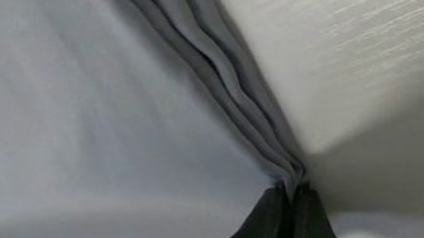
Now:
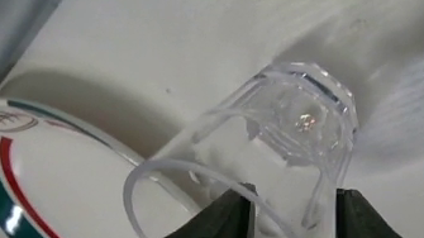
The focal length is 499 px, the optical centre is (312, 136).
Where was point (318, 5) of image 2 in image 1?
out of view
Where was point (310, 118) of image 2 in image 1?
out of view
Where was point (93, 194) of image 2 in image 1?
out of view
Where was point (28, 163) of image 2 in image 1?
out of view
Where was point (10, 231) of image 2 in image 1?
out of view
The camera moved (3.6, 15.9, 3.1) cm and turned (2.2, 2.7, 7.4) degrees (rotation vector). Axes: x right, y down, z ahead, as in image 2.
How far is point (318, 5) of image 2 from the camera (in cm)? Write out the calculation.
In image 1: out of view, so can't triangulate
Depth by eye ≈ 16.7 cm
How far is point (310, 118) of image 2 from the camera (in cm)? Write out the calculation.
In image 1: out of view, so can't triangulate
Depth by eye ≈ 16.6 cm
